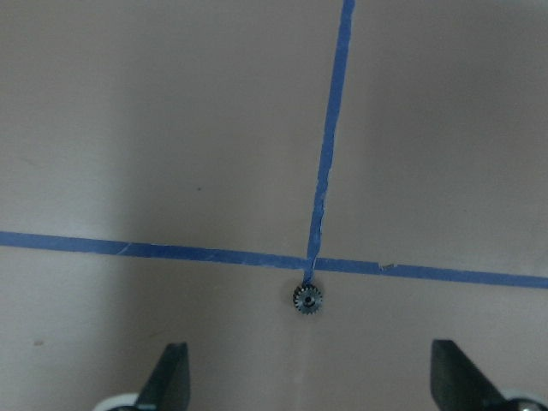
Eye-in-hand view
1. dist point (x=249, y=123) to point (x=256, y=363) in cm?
roughly 18.4 cm
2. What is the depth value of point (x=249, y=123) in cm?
roughly 29.3 cm
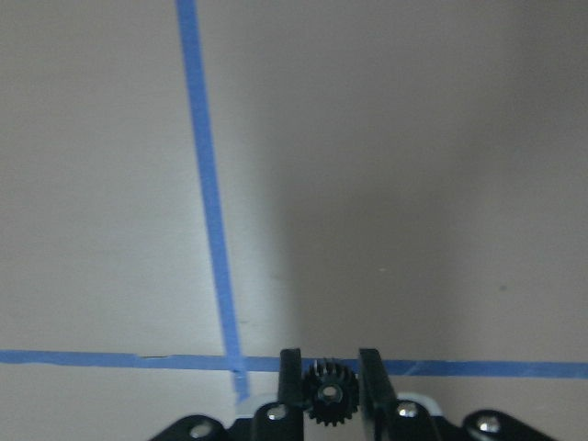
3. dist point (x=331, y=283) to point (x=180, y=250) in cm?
roughly 8.8 cm
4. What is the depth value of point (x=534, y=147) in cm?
roughly 20.6 cm
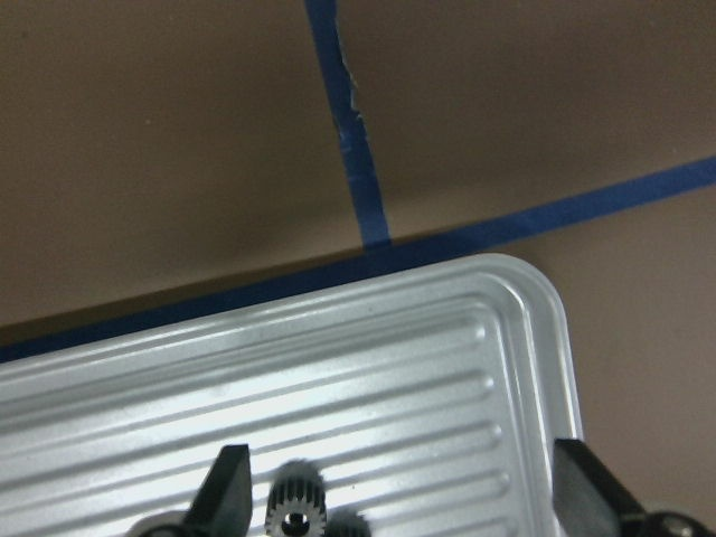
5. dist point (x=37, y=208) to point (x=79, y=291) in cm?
roughly 3.0 cm
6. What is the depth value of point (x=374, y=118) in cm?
roughly 17.4 cm
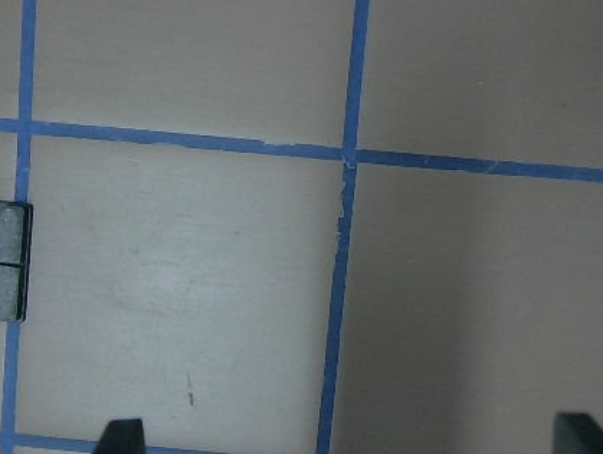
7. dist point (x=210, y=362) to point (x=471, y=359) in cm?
roughly 19.5 cm
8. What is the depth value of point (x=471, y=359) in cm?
roughly 50.6 cm
